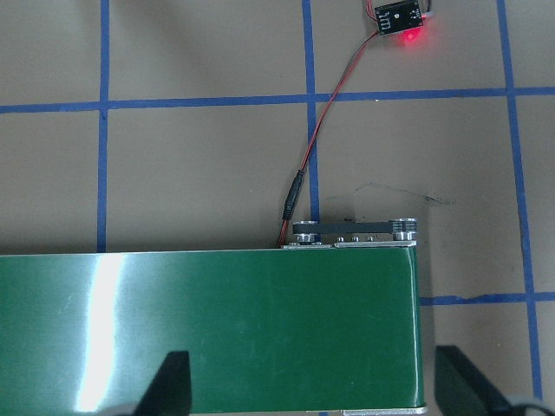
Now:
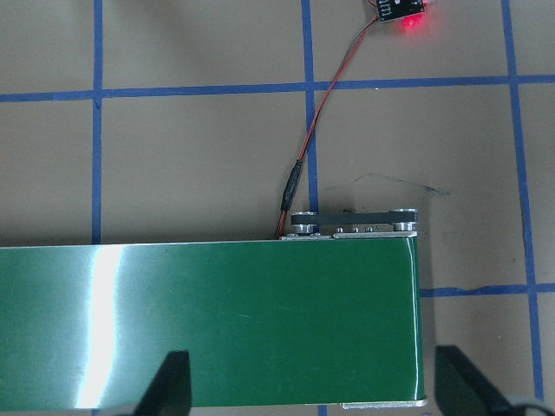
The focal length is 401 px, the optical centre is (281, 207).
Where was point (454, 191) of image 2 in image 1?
[453, 201]
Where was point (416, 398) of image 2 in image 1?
[416, 405]
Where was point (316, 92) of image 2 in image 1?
[317, 104]
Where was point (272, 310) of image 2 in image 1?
[273, 318]
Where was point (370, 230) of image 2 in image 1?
[371, 239]
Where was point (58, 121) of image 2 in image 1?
[65, 131]
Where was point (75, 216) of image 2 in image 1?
[80, 224]
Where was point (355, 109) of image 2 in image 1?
[355, 120]
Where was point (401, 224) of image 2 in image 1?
[401, 234]
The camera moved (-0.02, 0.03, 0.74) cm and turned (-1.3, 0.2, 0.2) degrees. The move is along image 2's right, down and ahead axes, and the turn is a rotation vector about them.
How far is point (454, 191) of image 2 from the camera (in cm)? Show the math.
In image 1: (453, 201)
Lens distortion: small
With the camera's turn undone = (453, 201) rotated by (1.3, -0.2, -0.2) degrees = (451, 191)
Shift in x = 451 - 454 = -3 px, too small to triangulate
Estimated depth ≈ 45.2 cm
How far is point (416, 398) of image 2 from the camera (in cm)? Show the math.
In image 1: (416, 405)
Lens distortion: small
With the camera's turn undone = (416, 405) rotated by (1.3, -0.2, -0.2) degrees = (414, 393)
Shift in y = 393 - 398 = -5 px, too small to triangulate
Estimated depth ≈ 36.3 cm
